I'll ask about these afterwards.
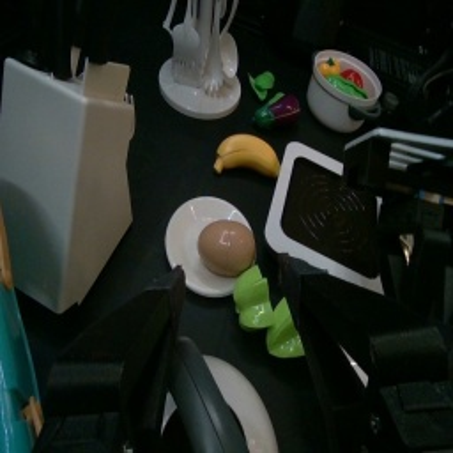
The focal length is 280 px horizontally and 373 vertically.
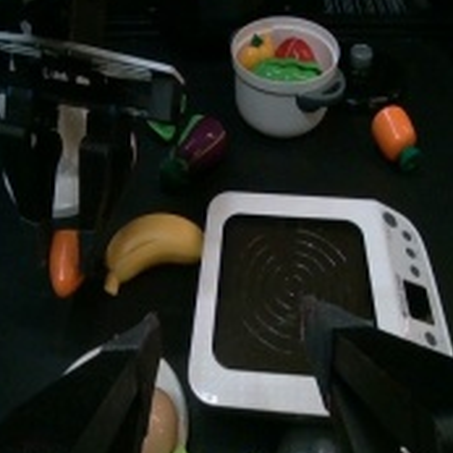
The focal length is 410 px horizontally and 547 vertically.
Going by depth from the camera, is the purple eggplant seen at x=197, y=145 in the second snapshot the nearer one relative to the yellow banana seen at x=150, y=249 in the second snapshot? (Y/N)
N
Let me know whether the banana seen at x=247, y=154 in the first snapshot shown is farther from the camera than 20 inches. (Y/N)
N
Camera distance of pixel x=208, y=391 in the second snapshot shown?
Maybe 10.2 inches.
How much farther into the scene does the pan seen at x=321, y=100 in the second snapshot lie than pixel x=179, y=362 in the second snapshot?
Around 4.7 inches, I think.
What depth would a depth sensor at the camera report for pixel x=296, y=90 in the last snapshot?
It's about 16.9 inches away.
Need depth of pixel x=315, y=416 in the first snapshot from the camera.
It's about 9.9 inches away.
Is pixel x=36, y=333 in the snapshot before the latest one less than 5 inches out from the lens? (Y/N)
N
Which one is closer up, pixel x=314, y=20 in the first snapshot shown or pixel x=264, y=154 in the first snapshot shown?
Pixel x=264, y=154 in the first snapshot shown sits closer.
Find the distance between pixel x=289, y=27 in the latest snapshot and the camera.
Close to 19.6 inches.
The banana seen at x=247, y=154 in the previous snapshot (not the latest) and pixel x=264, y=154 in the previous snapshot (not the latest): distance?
It's about 0.9 inches.
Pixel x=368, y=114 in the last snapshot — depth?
The camera is 18.9 inches from pixel x=368, y=114 in the last snapshot.
